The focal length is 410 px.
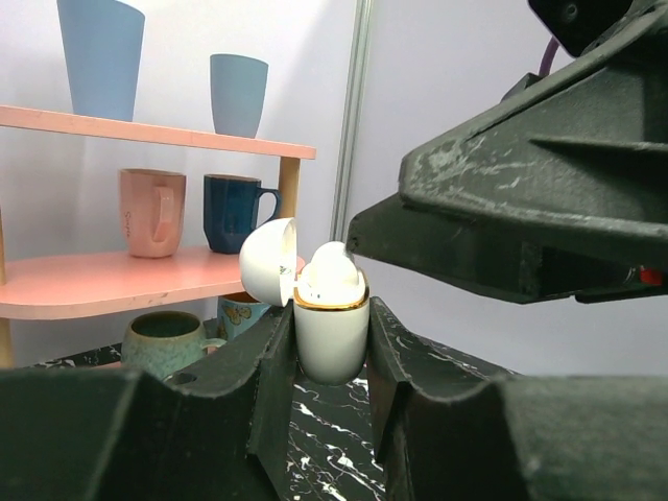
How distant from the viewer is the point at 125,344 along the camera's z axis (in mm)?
506

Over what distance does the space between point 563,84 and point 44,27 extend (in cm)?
66.0

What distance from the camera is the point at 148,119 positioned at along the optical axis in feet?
2.14

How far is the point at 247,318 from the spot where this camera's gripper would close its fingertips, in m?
0.44

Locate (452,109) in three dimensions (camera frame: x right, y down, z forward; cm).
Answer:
(24.9, -30.9, 86.2)

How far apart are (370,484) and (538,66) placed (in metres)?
0.86

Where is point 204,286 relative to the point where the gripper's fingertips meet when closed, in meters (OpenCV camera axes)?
(-0.146, 0.017, 0.310)

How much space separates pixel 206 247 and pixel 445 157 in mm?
583

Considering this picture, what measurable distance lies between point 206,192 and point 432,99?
56.0cm

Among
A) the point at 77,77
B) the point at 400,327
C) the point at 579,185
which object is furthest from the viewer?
the point at 77,77

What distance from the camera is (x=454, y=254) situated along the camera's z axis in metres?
0.14

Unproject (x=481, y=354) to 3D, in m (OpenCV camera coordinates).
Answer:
(0.314, 0.215, 0.870)

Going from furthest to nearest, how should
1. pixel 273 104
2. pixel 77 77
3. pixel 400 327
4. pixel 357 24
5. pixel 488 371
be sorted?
pixel 357 24, pixel 273 104, pixel 488 371, pixel 77 77, pixel 400 327

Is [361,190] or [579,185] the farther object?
[361,190]

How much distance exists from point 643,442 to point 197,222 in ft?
2.60

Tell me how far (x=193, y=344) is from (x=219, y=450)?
0.50 meters

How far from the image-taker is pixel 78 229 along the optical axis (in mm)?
607

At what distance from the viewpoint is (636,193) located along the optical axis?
0.279 ft

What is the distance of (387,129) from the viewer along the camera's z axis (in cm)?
96.3

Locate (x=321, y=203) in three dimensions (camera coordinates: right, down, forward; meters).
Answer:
(-0.034, -0.129, 1.029)

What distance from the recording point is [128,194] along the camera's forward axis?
0.50 meters

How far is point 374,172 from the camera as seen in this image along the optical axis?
1.00 metres

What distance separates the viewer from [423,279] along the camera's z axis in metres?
0.94

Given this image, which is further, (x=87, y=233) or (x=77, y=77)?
(x=87, y=233)

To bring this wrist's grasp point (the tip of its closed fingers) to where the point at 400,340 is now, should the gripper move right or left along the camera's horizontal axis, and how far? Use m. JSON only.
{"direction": "right", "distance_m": 0.018}

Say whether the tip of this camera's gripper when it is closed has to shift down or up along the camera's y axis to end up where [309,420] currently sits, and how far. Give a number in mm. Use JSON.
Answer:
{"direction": "down", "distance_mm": 207}

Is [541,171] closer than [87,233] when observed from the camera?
Yes
